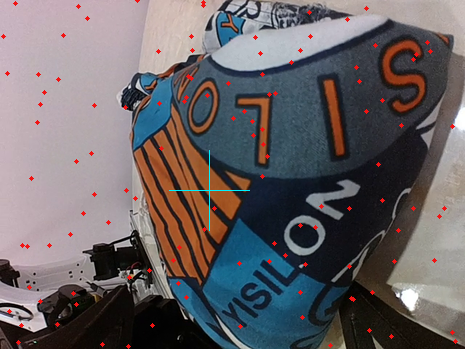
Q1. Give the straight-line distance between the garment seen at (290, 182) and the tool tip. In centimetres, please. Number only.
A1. 5.9

